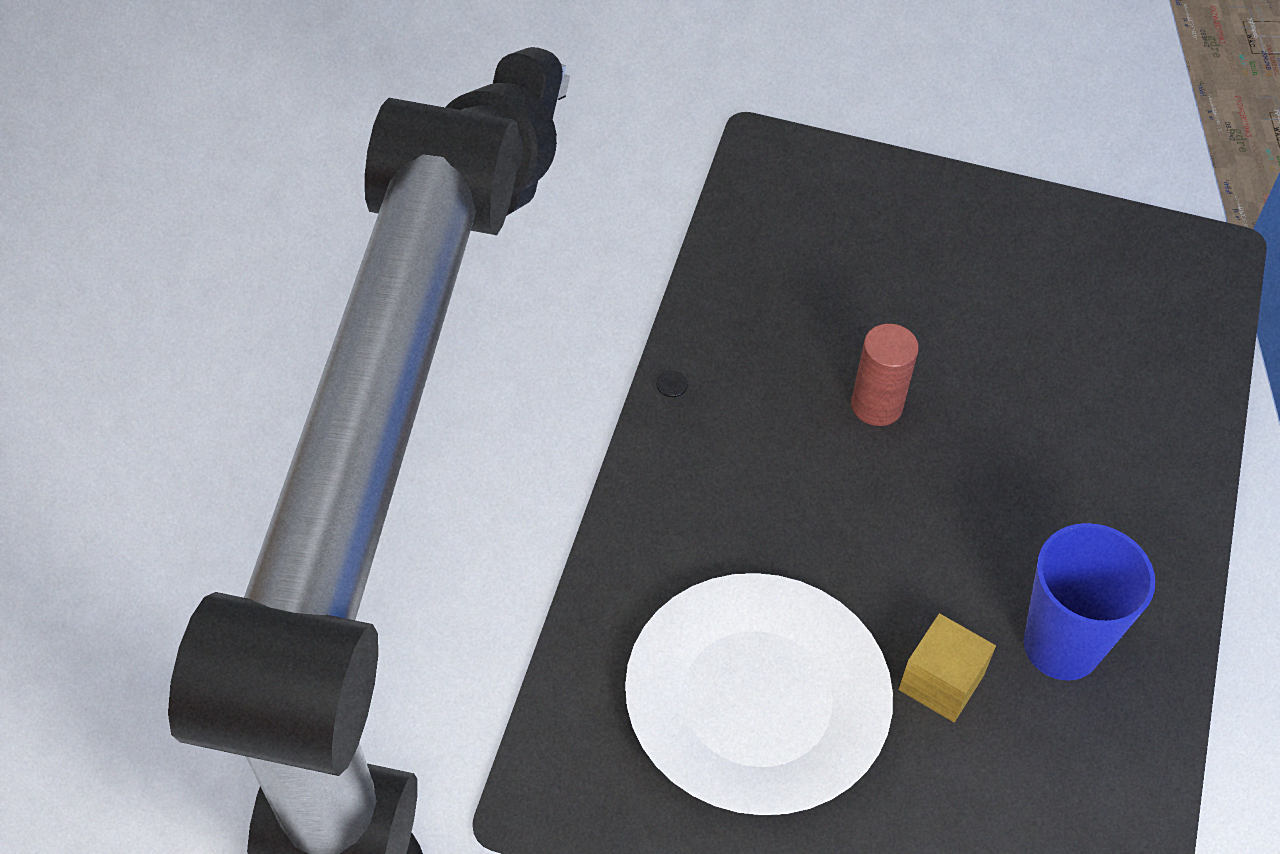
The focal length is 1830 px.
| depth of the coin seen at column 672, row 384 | 1.34m |
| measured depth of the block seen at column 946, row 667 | 1.17m |
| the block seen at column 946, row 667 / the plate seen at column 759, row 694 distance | 0.12m |
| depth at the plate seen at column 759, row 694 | 1.19m |
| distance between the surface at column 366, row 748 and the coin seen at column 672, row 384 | 0.35m |
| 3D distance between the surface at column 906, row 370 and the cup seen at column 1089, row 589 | 0.20m |
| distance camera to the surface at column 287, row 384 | 1.33m |
